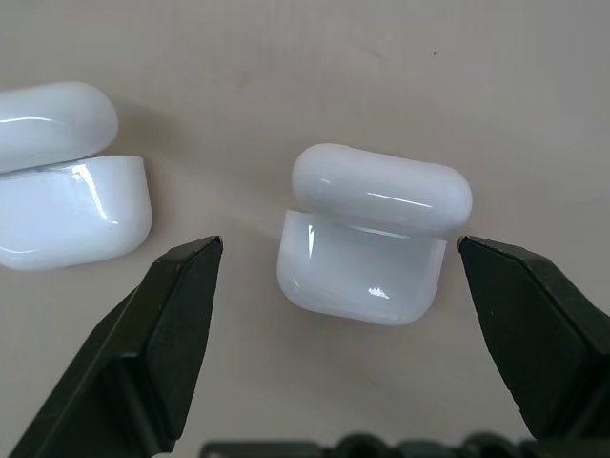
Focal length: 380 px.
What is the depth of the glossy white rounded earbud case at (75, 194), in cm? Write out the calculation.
Actual size ≈ 5.2 cm
Opposite edges: (75, 82), (75, 263)
Apparent size = 263 − 82 = 181 px
Distance from the camera = focal length × actual size ÷ apparent size = 380 × 5.2 ÷ 181 = 10.9 cm
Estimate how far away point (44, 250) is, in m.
0.108
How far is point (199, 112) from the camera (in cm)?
12.1
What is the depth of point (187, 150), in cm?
12.2
